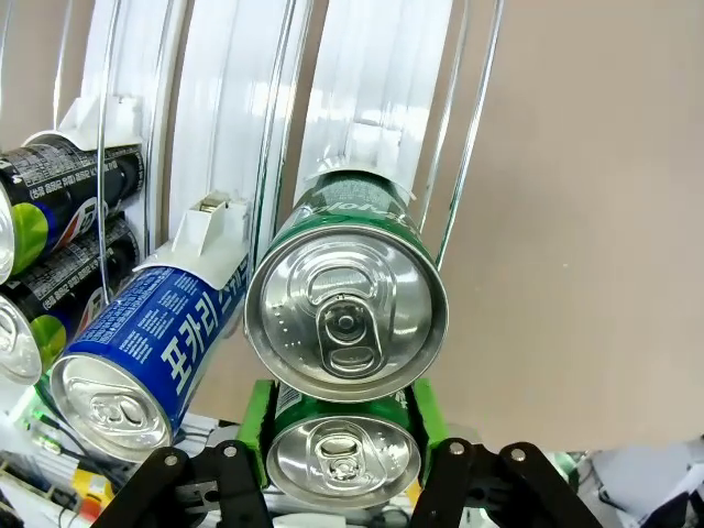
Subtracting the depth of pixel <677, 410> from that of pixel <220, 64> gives -12.3 centimetres.
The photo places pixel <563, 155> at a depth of 21.4 centimetres.
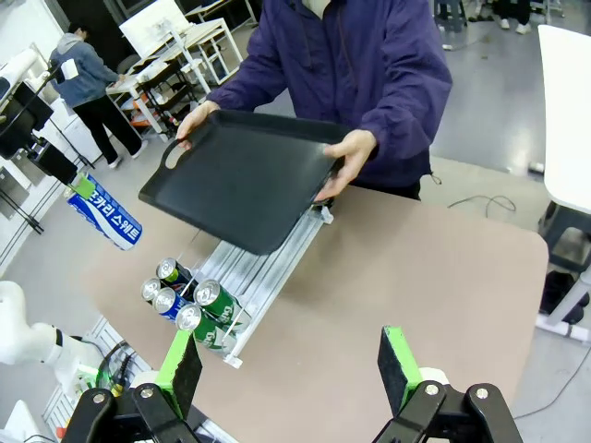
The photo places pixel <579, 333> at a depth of 102.4 centimetres.
